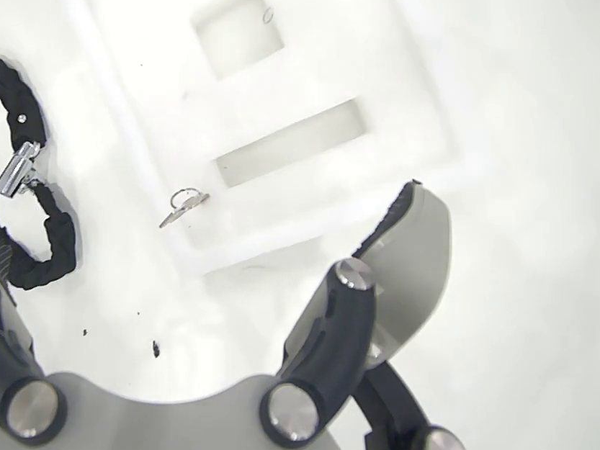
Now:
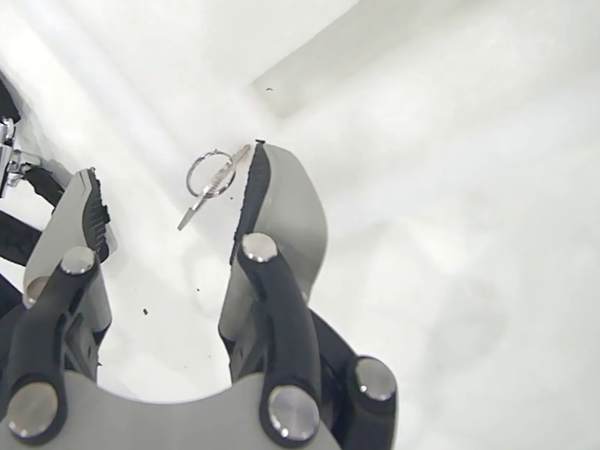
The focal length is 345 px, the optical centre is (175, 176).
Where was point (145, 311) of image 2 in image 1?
[84, 332]
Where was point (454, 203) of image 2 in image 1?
[324, 262]
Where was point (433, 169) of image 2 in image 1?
[307, 225]
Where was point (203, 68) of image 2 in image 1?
[193, 142]
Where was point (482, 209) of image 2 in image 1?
hidden
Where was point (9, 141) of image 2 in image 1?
[32, 159]
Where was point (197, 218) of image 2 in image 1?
[155, 250]
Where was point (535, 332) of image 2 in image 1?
hidden
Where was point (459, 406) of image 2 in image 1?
hidden
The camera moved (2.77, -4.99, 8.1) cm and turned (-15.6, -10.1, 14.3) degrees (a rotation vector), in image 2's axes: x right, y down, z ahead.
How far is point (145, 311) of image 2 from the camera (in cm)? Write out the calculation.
In image 1: (84, 332)
Lens distortion: small
Without the rotation = (84, 332) rotated by (15.6, 10.1, -14.3) degrees = (177, 236)
Shift in y = 236 - 311 = -75 px
Pixels from centre = 236 - 176 = 60 px
Depth = (focal length * move down - pixels from centre * move ahead) / shift = (345 * (-4.99) - 60 * 8.1) / (-75) = (-1721.55 - 486) / (-75) = -2207.55 / (-75) = 29.4 cm
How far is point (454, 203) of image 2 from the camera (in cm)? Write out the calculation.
In image 1: (324, 262)
Lens distortion: too large to triangulate
Depth ≈ 15.4 cm
